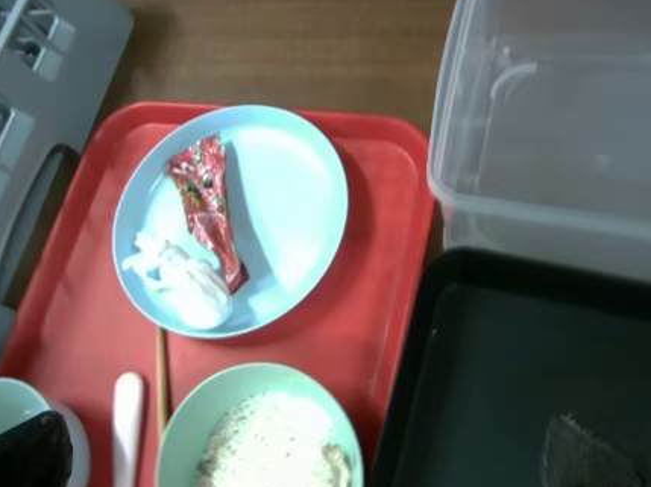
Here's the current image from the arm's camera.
The blue plate at x=286, y=173, compared to the red tray at x=79, y=342, appears on the right side in the image.
In image terms, the vertical direction the white tissue must move to reach the blue plate at x=286, y=173 is up.
To sit at the horizontal centre of the frame, the red wrapper should move right.
The white tissue is placed, relative to the red tray at x=79, y=342, to the right in this shot.
